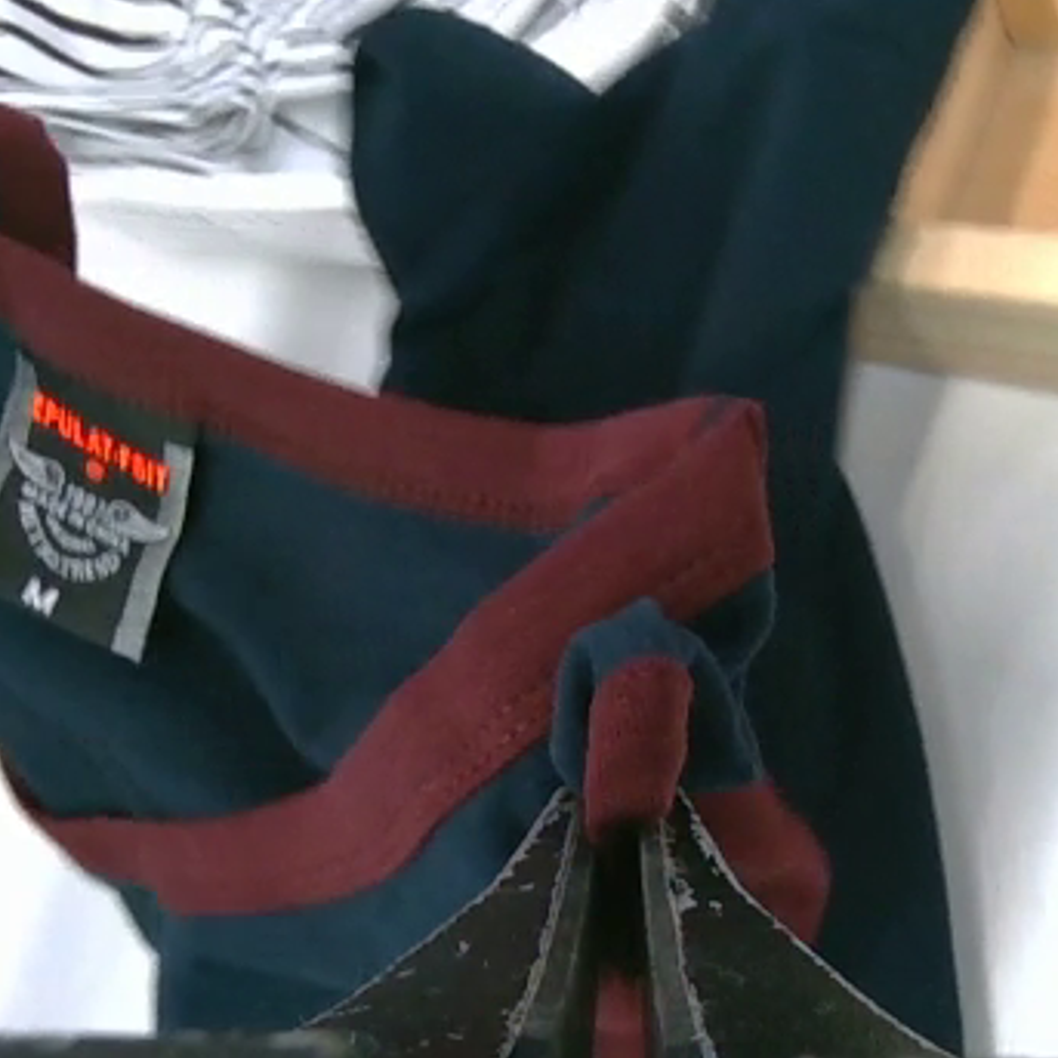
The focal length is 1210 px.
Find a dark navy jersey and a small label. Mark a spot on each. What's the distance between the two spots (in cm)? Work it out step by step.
Dark navy jersey: at (291, 636), depth ≈ 19.3 cm
Small label: at (66, 519), depth ≈ 20.7 cm
Gap in the image plane ≈ 4.8 cm
Depth gap = 20.7 - 19.3 = 1.4 cm
Total distance = √(gap in the image plane² + depth gap²) = √(4.8² + 1.4²) = 5.0 cm
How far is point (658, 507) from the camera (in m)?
0.155
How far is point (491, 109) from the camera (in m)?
0.274
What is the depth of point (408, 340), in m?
0.295
